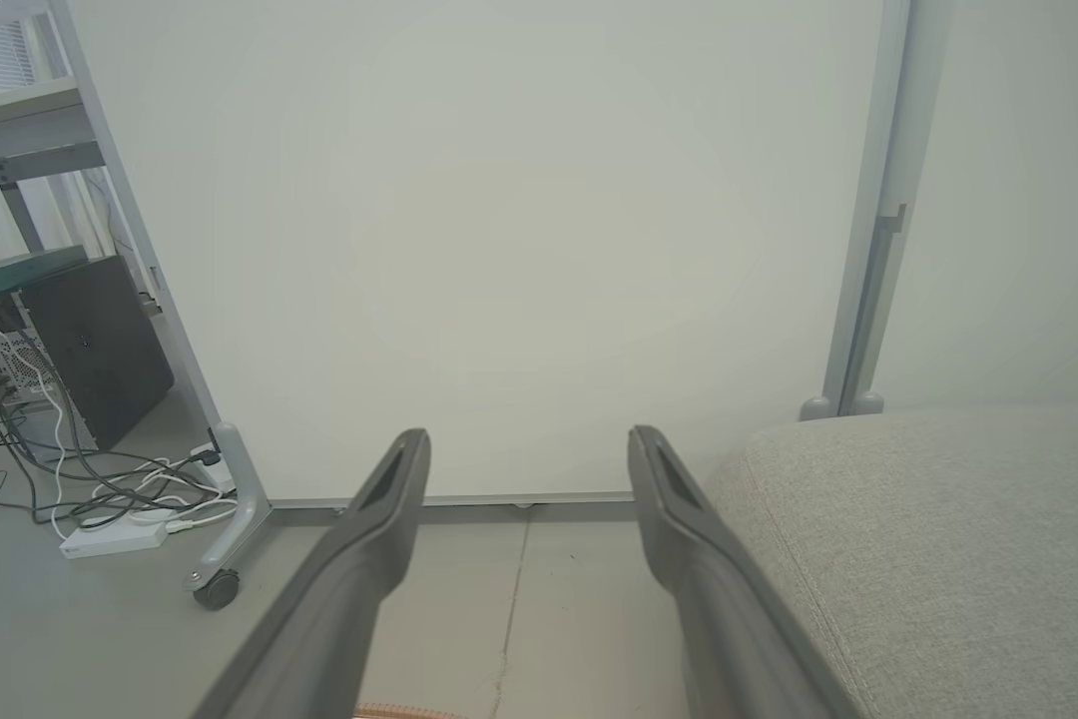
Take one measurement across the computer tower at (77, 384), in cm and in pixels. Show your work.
Physical size ≈ 46.8 cm
Edges: (32, 280), (105, 448)
Apparent size = √((105 − 32)² + (448 − 280)²) = 183 px
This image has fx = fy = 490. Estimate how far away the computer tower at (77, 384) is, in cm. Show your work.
Depth = focal length × physical size / apparent size = 490 × 46.8 / 183 = 125.3 cm
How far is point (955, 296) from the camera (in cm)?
65.0
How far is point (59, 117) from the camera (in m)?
0.71
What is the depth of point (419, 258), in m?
0.68
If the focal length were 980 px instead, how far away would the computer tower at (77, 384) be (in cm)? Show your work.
Depth = focal length × physical size / apparent size = 980 × 46.8 / 183 = 250.6 cm
